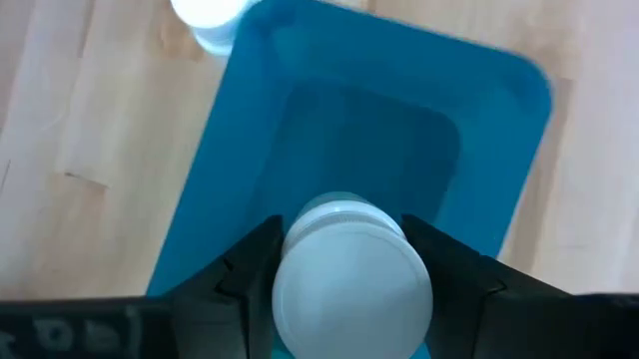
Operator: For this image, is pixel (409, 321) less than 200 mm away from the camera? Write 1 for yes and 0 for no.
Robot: 1
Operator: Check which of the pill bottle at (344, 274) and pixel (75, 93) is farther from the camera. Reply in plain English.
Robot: Between the pill bottle at (344, 274) and pixel (75, 93), the more distant from the lens is pixel (75, 93).
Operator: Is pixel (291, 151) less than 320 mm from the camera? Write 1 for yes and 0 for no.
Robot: 1
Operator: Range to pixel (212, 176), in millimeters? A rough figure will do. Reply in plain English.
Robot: From the viewpoint of this photo, pixel (212, 176) is 150 mm away.
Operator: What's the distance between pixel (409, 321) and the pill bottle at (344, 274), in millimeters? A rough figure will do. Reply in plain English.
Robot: The vector from pixel (409, 321) to the pill bottle at (344, 274) has a length of 18 mm.
